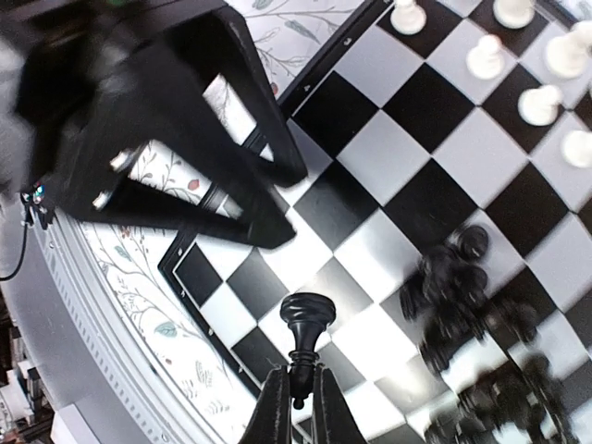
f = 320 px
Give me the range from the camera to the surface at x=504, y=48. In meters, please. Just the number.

0.105

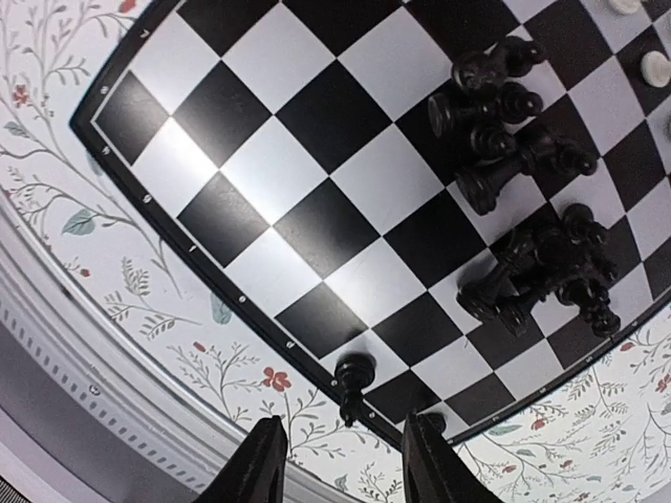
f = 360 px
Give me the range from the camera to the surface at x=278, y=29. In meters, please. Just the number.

0.113

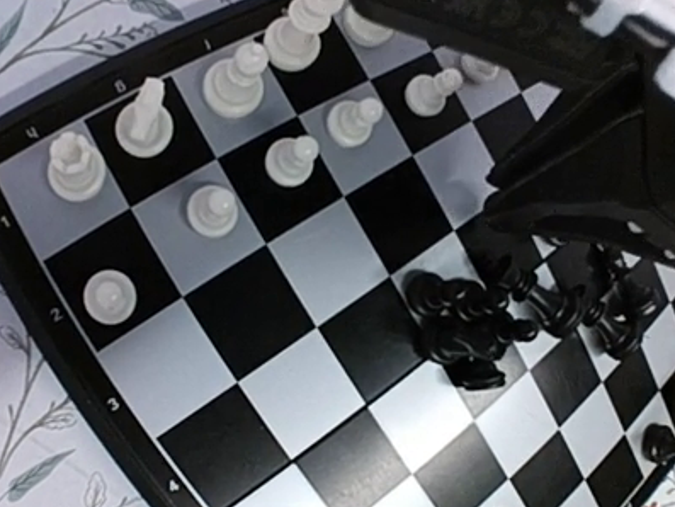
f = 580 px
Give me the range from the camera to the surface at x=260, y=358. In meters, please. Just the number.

0.180

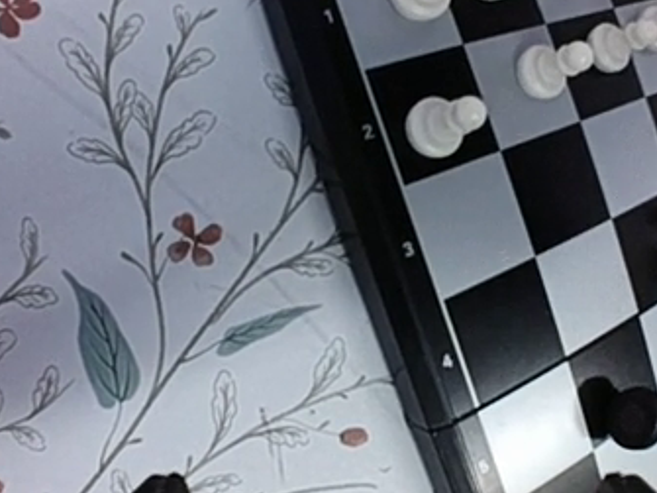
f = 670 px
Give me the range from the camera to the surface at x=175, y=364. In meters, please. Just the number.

0.167

